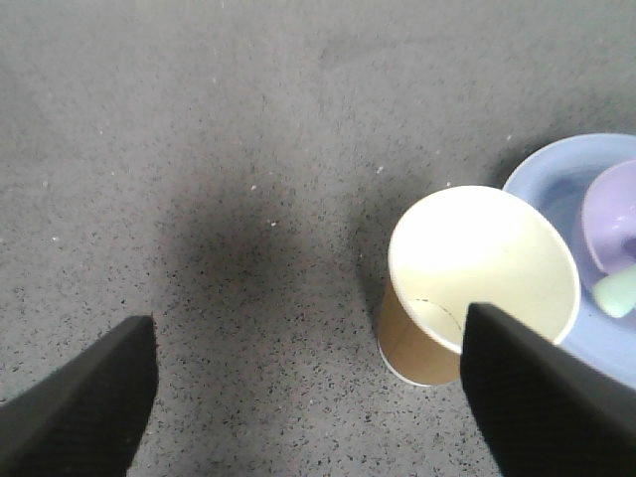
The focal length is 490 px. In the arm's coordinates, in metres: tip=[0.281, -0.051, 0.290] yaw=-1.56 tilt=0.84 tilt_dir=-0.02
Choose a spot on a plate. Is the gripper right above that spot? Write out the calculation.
Plate: at (553, 179)
Going straight down, the gripper lands at: (287, 415)
Offset right in the picture: about 0.208 m
Offset up in the picture: about 0.174 m
Picture right, in the arm's axes = (cos(yaw), sin(yaw)) = (cos(-1.56), sin(-1.56)) = (0.011, -1.000)
Picture up, in the arm's axes = (-sin(yaw), cos(yaw)) = (1.000, 0.011)
Move = offset right * picture right + offset up * picture up = 0.208 * (0.011, -1.000) + 0.174 * (1.000, 0.011) = (0.176, -0.206) m
Target = tip + move = (0.281, -0.051) + (0.176, -0.206) = (0.457, -0.257) m
Length of the move = sqrt(0.176^2 + (-0.206)^2) = 0.271 m
Lined up (within 0.02 m)? 0.271 >= 0.02, so no
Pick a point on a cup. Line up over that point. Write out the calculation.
Cup: at (471, 243)
Going straight down, the gripper lands at: (287, 415)
Offset right in the picture: about 0.099 m
Offset up in the picture: about 0.082 m
Picture right, in the arm's axes = (cos(yaw), sin(yaw)) = (cos(-1.56), sin(-1.56)) = (0.011, -1.000)
Picture up, in the arm's axes = (-sin(yaw), cos(yaw)) = (1.000, 0.011)
Move = offset right * picture right + offset up * picture up = 0.099 * (0.011, -1.000) + 0.082 * (1.000, 0.011) = (0.083, -0.098) m
Target = tip + move = (0.281, -0.051) + (0.083, -0.098) = (0.364, -0.149) m
Length of the move = sqrt(0.083^2 + (-0.098)^2) = 0.128 m
Lined up to begin with (within 0.02 m)? 0.128 >= 0.02, so no
